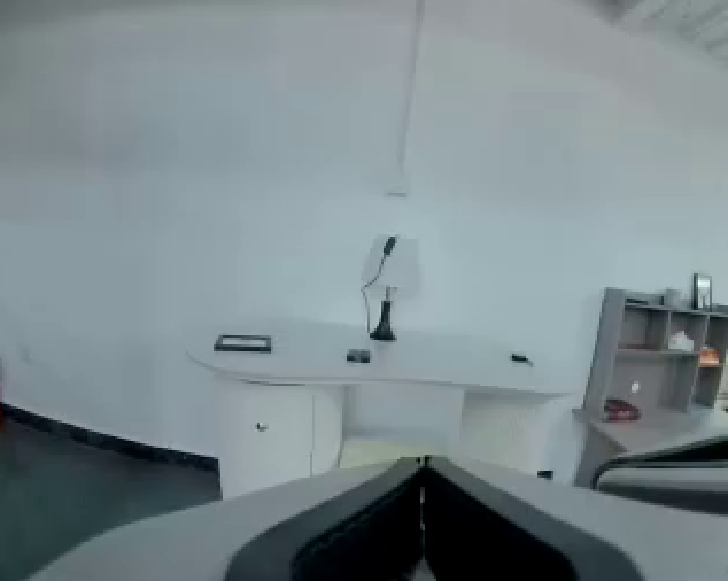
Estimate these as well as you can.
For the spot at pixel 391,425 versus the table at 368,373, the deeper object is the spot at pixel 391,425.
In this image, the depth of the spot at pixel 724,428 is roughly 1.13 metres.
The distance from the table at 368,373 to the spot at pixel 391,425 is 0.68 metres.
